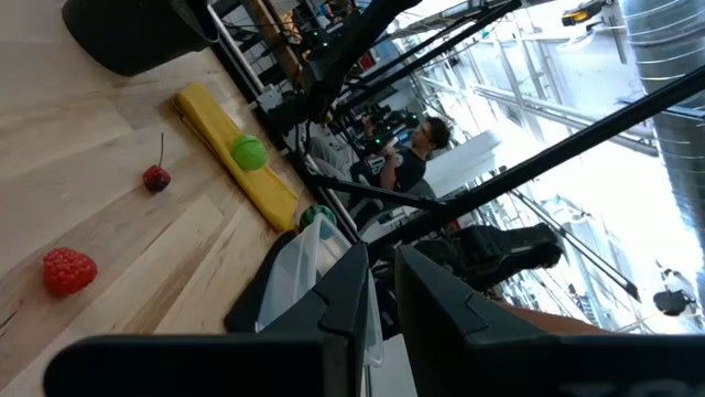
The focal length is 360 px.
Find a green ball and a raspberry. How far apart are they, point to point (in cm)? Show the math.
Green ball: pixel (248, 150), depth ~ 49.6 cm
Raspberry: pixel (69, 266), depth ~ 20.4 cm
Offset in the image plane ~ 11.0 cm
Depth offset = 49.6 - 20.4 = 29.2 cm
Total distance = sqrt(offset in the image plane**2 + depth offset**2) = sqrt(11.0**2 + 29.2**2) = 31.2 cm
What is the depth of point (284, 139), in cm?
74.4
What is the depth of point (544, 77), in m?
4.098
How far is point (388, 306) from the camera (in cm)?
93.7
